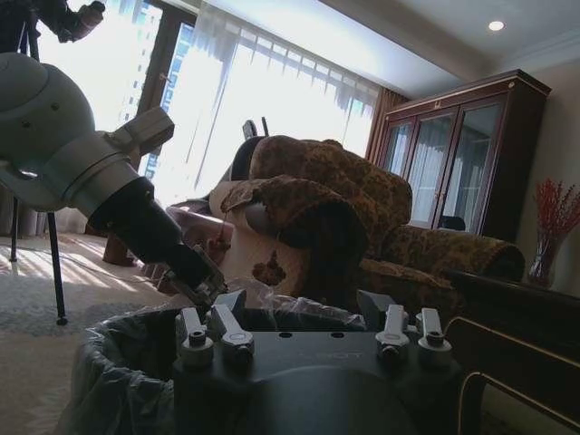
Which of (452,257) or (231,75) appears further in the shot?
(231,75)

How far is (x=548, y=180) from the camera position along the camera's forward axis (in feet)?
7.64

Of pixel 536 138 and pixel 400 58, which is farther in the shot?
pixel 400 58

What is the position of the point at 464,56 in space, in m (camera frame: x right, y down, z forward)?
(1.640, -1.505, 3.207)

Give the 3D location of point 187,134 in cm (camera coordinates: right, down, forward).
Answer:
(-90.4, -79.4, 325.3)

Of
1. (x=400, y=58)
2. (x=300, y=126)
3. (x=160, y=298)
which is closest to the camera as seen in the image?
(x=160, y=298)

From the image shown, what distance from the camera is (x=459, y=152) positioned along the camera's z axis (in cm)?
290.9

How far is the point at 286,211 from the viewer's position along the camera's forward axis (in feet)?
3.34

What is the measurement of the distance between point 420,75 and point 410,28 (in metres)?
0.54

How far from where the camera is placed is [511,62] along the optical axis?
304.1cm

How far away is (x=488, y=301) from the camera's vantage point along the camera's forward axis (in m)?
0.69

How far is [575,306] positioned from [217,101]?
127.32 inches

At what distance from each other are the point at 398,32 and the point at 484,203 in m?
1.57

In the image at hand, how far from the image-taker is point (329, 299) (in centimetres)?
111.3

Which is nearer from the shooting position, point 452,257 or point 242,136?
point 452,257

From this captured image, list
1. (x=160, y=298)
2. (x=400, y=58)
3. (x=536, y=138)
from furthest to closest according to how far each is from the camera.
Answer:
1. (x=400, y=58)
2. (x=536, y=138)
3. (x=160, y=298)

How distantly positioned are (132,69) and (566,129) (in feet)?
11.33

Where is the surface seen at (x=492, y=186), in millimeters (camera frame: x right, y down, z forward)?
(1500, -250, 2543)

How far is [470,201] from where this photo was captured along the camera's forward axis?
8.936 ft

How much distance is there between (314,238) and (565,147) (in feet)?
8.08

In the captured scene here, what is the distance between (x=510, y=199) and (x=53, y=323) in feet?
9.50

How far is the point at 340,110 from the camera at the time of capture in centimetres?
379.0

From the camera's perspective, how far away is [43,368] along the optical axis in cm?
87.9
